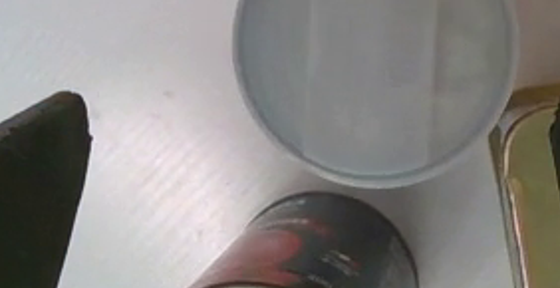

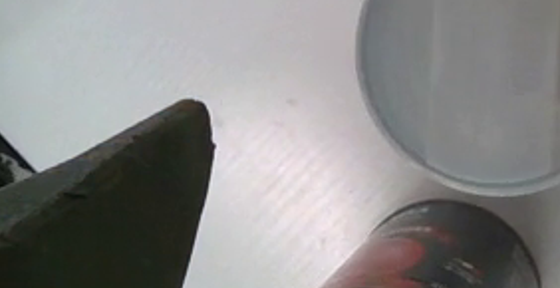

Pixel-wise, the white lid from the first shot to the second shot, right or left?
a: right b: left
a: right
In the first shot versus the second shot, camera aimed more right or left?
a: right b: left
a: right
